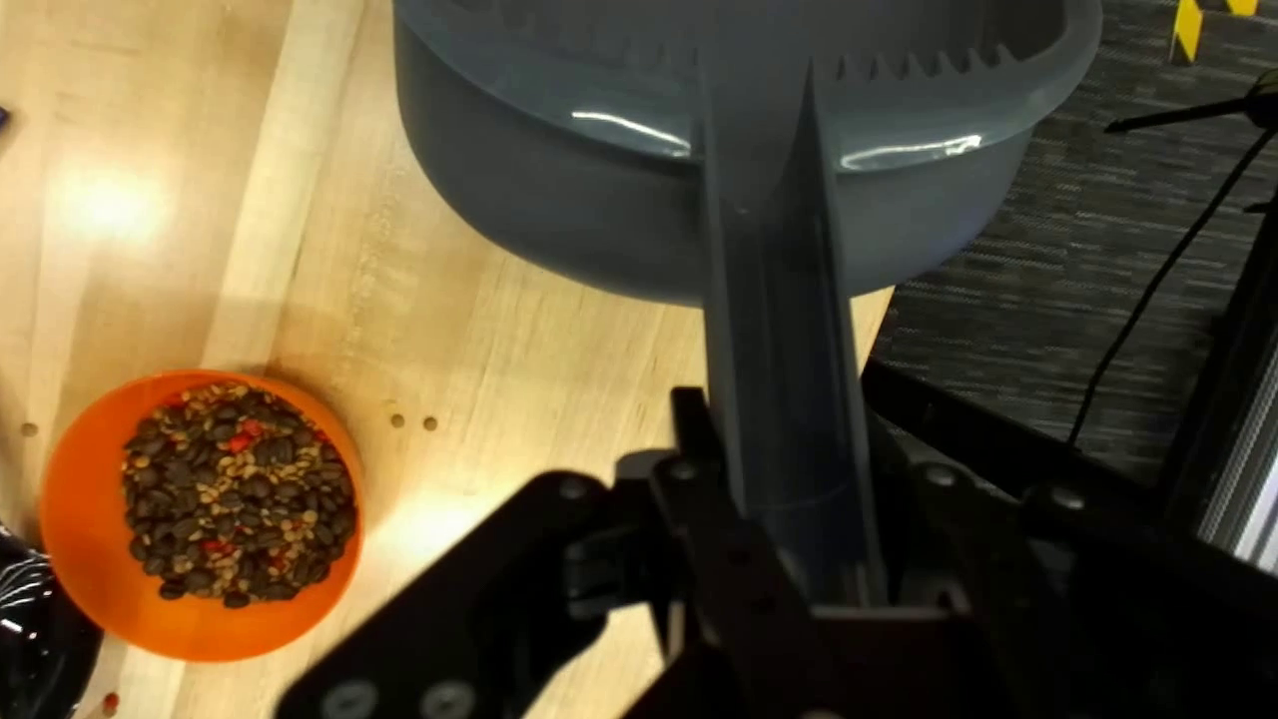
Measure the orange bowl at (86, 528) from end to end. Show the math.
Real size ≈ 11.8 cm
Opposite edges: (176, 658), (227, 373)
Size in the image = √((227 - 176)² + (658 - 373)²) = 290 px
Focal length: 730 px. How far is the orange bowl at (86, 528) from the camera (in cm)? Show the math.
Distance from the camera = focal length · real size / size in the image = 730 · 11.8 / 290 = 29.7 cm
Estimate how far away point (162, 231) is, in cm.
31.8
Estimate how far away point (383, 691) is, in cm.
7.8
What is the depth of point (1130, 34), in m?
1.388
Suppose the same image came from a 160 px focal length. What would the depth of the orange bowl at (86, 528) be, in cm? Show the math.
Distance from the camera = focal length · real size / size in the image = 160 · 11.8 / 290 = 6.5 cm
